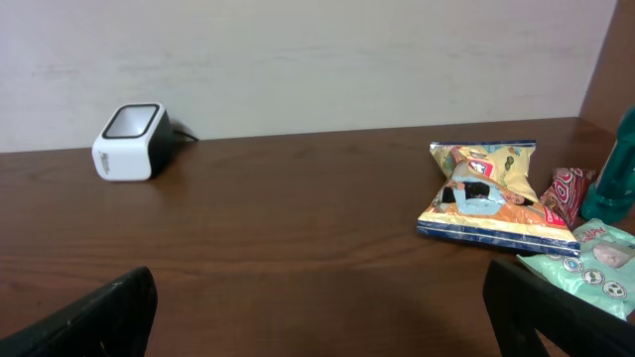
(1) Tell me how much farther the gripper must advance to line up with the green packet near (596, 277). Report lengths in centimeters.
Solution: 13.5 centimeters.
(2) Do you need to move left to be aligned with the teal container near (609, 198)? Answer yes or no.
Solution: No.
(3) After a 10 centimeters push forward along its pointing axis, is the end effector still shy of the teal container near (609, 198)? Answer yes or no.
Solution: Yes.
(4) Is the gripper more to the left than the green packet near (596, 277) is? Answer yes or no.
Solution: Yes.
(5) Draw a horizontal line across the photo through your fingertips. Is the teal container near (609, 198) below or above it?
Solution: Above.
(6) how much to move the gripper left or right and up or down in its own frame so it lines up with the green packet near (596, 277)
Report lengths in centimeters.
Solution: 23.1 centimeters right, 11.3 centimeters down.
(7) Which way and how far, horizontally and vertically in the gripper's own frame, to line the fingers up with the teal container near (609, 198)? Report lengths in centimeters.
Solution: 31.7 centimeters right, 9.3 centimeters down.
